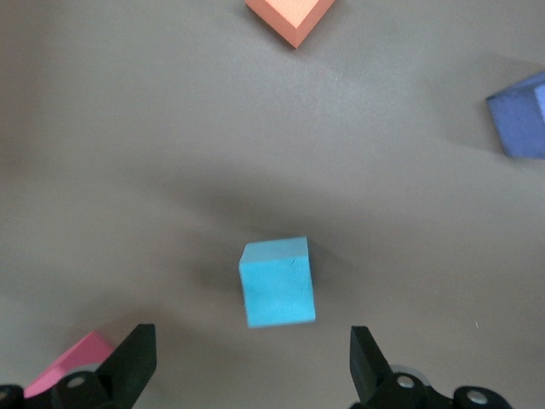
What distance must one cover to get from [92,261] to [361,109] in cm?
31.4

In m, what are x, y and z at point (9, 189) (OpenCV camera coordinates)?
(-0.272, -0.019, 0.335)

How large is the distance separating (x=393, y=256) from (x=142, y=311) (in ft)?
0.896

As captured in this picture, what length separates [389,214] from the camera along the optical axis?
12.72 inches

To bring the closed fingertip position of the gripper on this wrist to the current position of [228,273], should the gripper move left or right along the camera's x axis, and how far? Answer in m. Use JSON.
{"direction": "left", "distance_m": 0.038}

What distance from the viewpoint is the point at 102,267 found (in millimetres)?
349

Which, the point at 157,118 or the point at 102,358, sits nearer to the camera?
the point at 157,118

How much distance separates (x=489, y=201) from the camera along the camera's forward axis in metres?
0.316

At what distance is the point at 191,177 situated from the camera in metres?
0.324

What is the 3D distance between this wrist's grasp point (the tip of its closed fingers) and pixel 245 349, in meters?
0.221

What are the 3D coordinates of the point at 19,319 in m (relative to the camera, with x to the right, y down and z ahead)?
(-0.287, 0.124, 0.367)

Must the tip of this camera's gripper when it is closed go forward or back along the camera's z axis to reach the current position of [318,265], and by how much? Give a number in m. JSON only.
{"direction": "forward", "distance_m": 0.174}

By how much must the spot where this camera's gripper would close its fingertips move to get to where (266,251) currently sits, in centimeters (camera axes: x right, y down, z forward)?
(0.3, -2.2, 13.8)

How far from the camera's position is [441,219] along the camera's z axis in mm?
322

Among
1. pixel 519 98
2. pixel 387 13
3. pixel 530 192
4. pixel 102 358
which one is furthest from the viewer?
pixel 102 358

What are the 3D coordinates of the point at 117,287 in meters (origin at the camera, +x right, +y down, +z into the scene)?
(-0.170, 0.086, 0.353)

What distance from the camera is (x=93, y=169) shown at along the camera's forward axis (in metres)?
0.327

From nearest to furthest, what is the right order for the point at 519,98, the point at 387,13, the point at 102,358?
the point at 519,98, the point at 387,13, the point at 102,358

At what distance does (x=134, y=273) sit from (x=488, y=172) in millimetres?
368

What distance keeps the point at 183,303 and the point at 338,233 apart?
0.181 metres

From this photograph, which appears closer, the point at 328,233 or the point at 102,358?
the point at 328,233

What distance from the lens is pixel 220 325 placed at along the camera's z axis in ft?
1.174

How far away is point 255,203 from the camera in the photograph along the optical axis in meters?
0.327

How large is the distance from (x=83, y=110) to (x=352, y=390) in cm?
40.8

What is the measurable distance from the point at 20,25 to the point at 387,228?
1.287ft

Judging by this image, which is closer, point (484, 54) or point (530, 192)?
point (484, 54)

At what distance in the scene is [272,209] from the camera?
327 mm
